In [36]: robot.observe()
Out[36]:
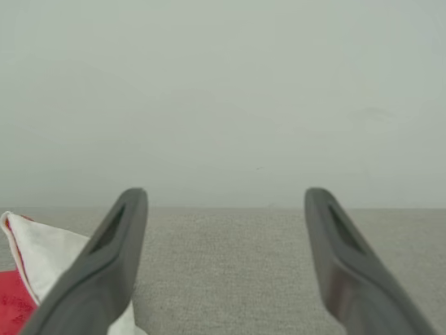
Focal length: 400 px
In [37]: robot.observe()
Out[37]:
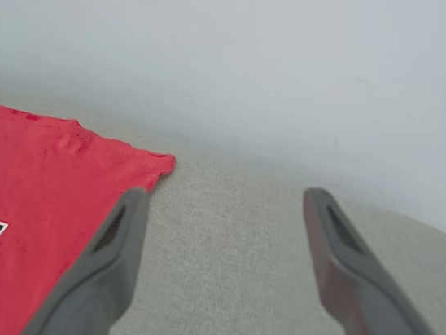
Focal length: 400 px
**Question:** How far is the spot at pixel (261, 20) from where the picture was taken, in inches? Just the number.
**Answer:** 19.8

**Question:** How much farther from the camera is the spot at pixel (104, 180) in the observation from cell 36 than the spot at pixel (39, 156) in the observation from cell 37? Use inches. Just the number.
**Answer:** 9.7

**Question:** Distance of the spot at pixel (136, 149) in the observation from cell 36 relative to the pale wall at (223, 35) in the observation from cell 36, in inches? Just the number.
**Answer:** 8.5

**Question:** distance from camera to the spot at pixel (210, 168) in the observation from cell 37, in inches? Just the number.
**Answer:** 17.3

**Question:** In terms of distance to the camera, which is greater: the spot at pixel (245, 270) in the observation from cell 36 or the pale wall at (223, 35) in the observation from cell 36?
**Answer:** pale wall at (223, 35) in the observation from cell 36

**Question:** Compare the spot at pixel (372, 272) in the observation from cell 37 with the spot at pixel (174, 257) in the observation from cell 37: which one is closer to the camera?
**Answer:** spot at pixel (372, 272) in the observation from cell 37

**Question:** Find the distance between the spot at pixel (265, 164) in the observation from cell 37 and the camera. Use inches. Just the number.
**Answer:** 25.0

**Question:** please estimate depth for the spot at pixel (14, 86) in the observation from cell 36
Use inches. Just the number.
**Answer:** 23.6

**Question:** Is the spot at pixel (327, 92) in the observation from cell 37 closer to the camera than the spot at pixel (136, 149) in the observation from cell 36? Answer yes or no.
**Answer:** yes

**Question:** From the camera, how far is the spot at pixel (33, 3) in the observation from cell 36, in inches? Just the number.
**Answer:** 21.9

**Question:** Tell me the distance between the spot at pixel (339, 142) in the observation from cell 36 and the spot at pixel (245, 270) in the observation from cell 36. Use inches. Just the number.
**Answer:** 12.8

